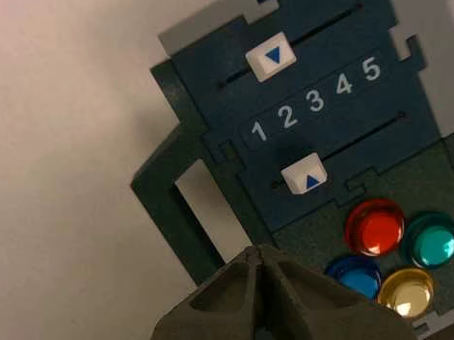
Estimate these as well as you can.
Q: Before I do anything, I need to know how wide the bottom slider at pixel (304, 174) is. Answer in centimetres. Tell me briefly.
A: Just about 2cm.
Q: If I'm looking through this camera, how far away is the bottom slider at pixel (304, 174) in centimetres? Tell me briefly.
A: Maybe 19cm.
